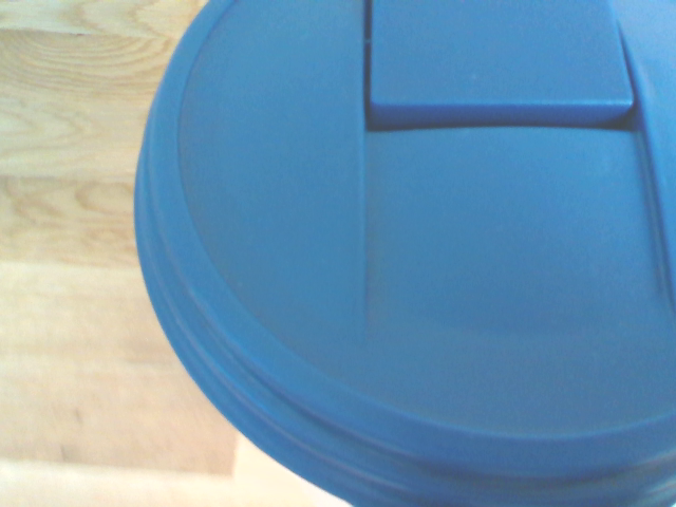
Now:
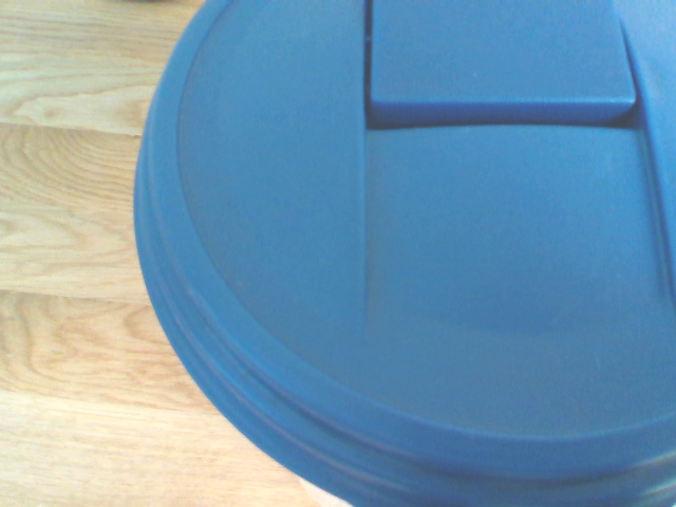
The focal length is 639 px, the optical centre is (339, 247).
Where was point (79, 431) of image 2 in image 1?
[41, 287]
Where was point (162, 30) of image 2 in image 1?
out of view
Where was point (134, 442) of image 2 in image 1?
[90, 294]
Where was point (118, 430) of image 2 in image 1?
[76, 285]
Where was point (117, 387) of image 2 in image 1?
[73, 250]
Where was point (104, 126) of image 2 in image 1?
[49, 26]
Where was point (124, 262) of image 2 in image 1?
[73, 145]
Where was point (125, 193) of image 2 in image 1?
[71, 85]
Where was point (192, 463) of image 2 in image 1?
[142, 308]
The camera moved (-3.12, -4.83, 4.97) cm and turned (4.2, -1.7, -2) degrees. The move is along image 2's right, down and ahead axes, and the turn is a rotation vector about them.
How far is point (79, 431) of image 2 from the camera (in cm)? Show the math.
Match in image 1: (41, 287)
Lens distortion: small
With the camera's turn undone = (41, 287) rotated by (-4.2, 1.7, 2) degrees = (60, 323)
Disparity in y = 323 - 431 = -108 px
Pixels from centre = 323 - 247 = 76 px
Depth = (focal length * move down - pixels from centre * move ahead) / disparity = (639 * (-4.83) - 76 * 4.97) / (-108) = (-3086.37 - 377.72) / (-108) = -3464.09 / (-108) = 32.1 cm
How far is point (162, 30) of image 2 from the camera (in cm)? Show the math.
Match in image 1: out of view, so can't triangulate
Depth ~ 43.9 cm
